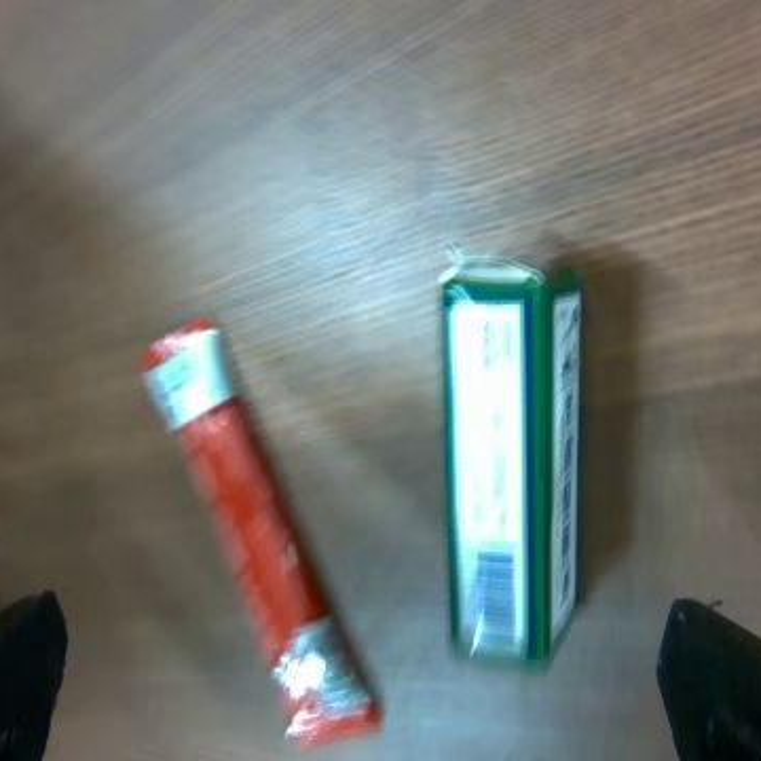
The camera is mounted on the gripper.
**Question:** Would a rightward swipe starting at the red packet located at 332,711, as seen by the camera, head toward the black-and-white barcode located at 491,584?
**Answer:** yes

**Question:** In a depth map from this camera where larger values mean farther, would the black-and-white barcode located at 491,584 have a smaller value than the red packet located at 332,711?
**Answer:** yes

**Question:** If the black-and-white barcode located at 491,584 were pushed straight away from the red packet located at 332,711, which way would it move from the camera's view, left or right?
**Answer:** right

